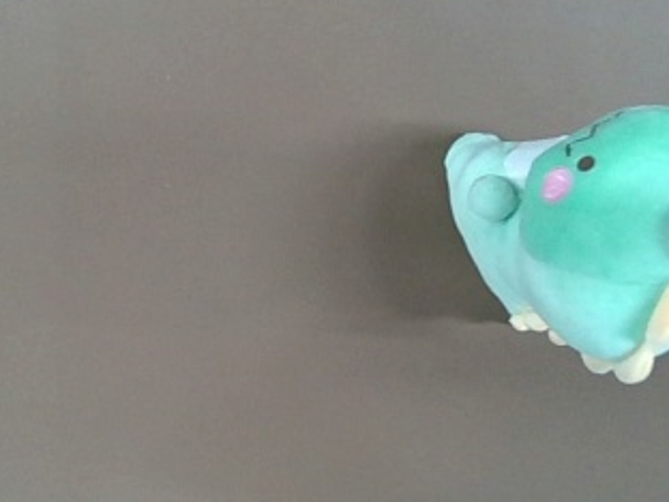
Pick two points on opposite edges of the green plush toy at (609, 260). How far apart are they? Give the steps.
True size ≈ 12.5 cm
Edge pixels: (588, 128), (630, 382)
Size in the image = sqrt((630 - 588)^2 + (382 - 128)^2) = 257 px
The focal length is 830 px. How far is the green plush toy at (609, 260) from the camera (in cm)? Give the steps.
Depth = focal length * true size / size in the image = 830 * 12.5 / 257 = 40.4 cm
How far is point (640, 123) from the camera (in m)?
0.384
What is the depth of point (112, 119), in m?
0.532
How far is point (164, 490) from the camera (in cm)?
60.4
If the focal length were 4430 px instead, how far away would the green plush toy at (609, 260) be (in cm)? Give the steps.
Depth = focal length * true size / size in the image = 4430 * 12.5 / 257 = 215.5 cm
